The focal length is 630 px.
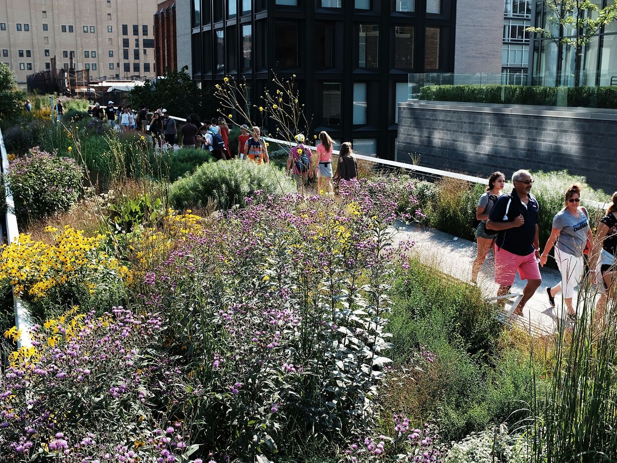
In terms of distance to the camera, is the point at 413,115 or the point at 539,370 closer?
the point at 539,370

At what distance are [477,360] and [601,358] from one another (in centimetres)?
258

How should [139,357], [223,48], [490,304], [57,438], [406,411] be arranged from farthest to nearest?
[223,48] → [490,304] → [406,411] → [139,357] → [57,438]

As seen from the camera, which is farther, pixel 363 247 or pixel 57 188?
pixel 57 188

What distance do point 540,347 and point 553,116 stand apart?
1868cm

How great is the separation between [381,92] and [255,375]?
1325 inches

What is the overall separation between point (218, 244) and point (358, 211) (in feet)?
5.16

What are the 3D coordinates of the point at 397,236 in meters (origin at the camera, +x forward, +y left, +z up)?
(11.01, -1.55, -0.10)

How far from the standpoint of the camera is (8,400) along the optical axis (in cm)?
338

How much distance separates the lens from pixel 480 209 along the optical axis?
8010 mm

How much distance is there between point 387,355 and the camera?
522 cm

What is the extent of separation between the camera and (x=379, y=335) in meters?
4.67

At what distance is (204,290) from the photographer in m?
4.66

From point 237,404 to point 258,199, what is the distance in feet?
18.7

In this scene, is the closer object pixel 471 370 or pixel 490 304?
pixel 471 370

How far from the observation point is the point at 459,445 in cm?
407

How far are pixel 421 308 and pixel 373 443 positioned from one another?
2961 mm

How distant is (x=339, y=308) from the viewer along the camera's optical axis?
518 centimetres

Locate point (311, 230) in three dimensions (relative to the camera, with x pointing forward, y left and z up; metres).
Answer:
(6.04, -0.03, 0.01)

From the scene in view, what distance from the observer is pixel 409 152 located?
30766 millimetres

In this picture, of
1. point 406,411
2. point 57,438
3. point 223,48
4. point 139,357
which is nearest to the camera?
point 57,438

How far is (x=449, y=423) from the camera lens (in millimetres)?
4427

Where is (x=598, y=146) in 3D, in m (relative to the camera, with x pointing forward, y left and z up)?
(20.25, -9.33, 2.73)
